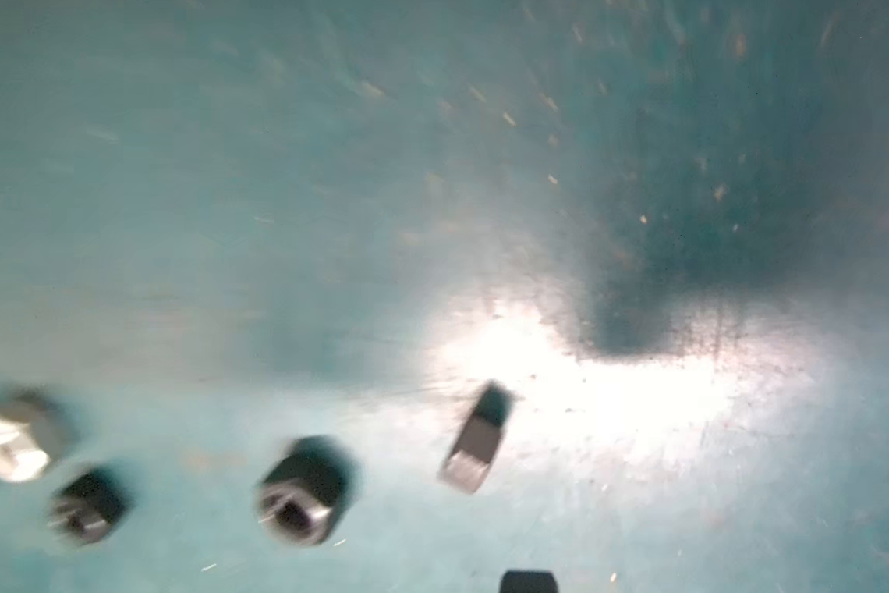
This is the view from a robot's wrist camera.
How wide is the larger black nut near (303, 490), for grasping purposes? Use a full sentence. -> The larger black nut near (303, 490) is roughly 24 mm across.
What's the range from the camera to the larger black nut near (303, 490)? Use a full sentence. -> The range from the camera to the larger black nut near (303, 490) is 154 mm.
